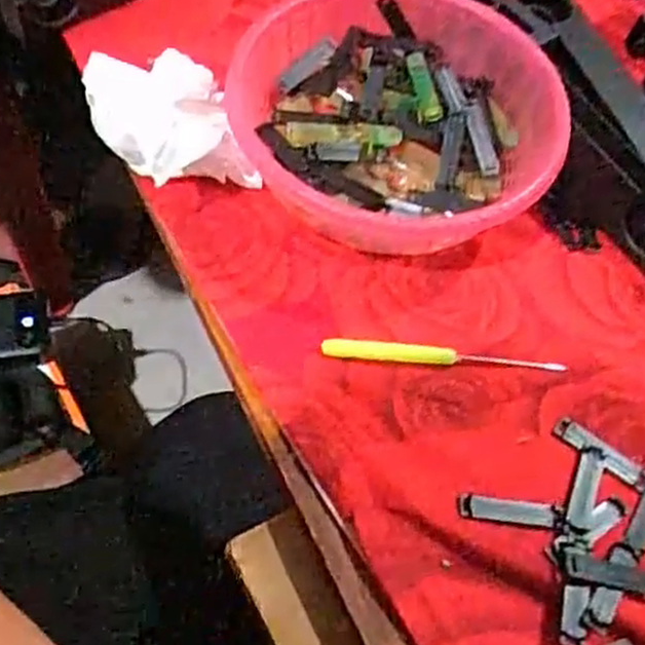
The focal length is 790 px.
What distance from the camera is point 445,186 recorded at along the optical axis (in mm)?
424

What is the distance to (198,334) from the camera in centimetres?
91.6

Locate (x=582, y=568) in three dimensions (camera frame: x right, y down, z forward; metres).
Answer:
(0.108, 0.102, 0.333)

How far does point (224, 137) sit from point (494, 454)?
199 mm

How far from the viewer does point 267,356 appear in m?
0.370

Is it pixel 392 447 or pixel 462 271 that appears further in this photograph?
pixel 462 271

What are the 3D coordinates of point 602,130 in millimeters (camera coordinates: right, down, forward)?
(148, -101, 425)

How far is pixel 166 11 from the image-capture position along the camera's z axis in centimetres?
48.4

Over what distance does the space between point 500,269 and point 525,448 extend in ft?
0.318

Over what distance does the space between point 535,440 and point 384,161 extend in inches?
6.43

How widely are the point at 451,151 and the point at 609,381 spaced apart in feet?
0.473

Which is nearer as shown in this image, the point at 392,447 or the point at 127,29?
the point at 392,447

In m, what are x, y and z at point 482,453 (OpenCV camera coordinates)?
(0.072, 0.059, 0.360)

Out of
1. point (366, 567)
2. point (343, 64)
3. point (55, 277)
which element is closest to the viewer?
point (366, 567)

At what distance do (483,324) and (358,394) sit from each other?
0.247 ft

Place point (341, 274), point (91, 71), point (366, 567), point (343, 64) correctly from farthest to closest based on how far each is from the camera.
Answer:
point (343, 64), point (341, 274), point (91, 71), point (366, 567)

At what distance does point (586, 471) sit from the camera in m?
0.361

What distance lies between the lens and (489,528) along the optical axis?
34.2cm

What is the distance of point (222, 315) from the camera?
0.380 metres

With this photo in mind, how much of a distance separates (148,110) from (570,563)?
0.901ft

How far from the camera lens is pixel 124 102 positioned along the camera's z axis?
369 millimetres

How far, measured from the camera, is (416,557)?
0.330m

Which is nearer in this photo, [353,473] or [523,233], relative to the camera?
[353,473]
